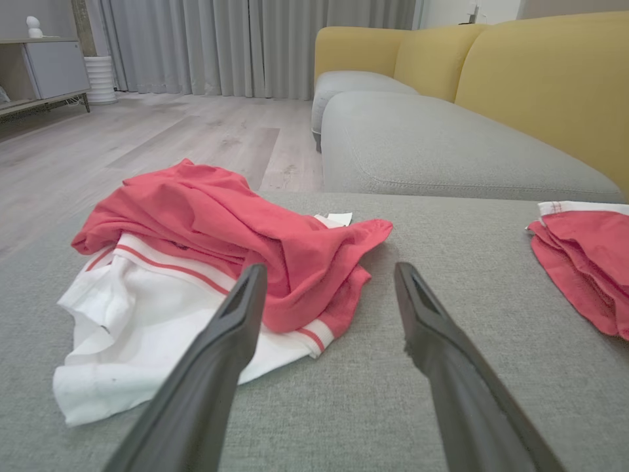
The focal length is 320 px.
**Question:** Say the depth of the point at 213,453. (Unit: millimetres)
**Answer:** ~63 mm

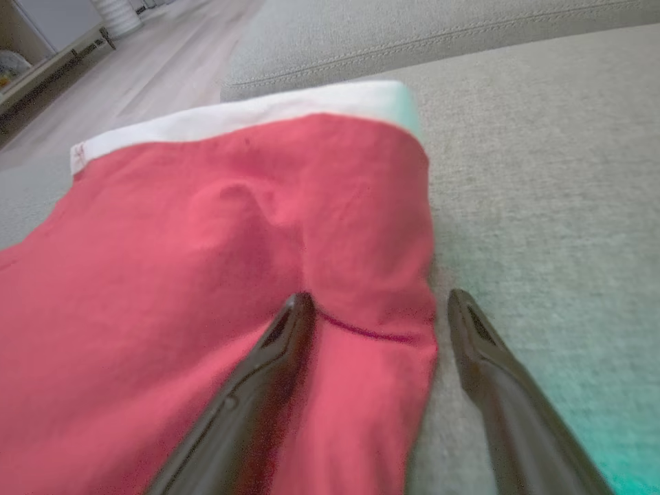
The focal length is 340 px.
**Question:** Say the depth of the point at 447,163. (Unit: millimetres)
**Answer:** ~135 mm

